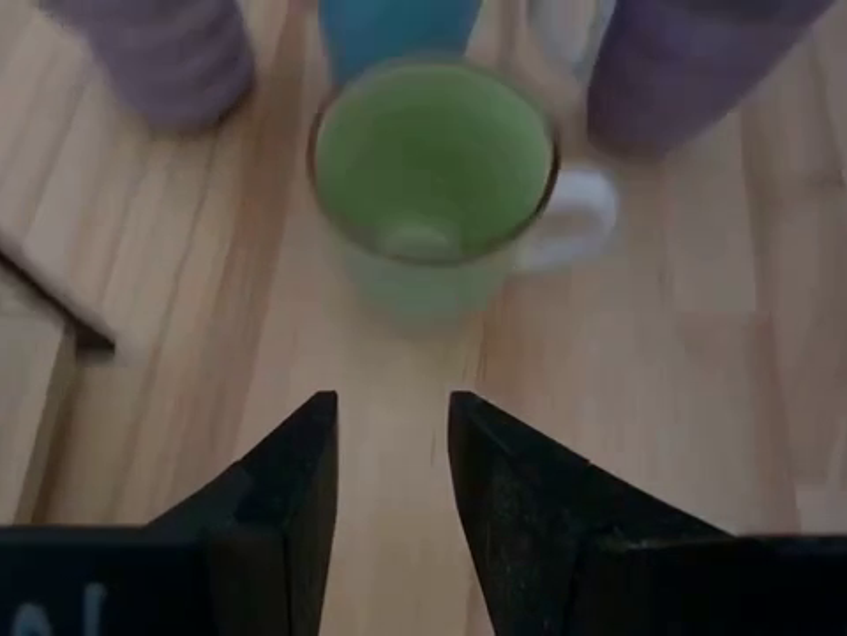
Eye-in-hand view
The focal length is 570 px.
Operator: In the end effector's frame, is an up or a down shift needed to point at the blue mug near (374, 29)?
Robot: up
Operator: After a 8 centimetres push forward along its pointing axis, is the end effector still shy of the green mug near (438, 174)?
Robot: yes
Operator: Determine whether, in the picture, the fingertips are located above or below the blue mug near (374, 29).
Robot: below
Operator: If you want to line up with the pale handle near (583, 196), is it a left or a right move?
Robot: right
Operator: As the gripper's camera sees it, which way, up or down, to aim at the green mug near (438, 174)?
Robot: up
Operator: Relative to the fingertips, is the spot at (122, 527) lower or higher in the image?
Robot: lower
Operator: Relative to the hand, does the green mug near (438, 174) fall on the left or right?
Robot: right
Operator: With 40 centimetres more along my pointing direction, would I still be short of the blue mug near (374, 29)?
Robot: no
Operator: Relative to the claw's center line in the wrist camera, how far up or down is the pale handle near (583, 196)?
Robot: up: 2.6 centimetres
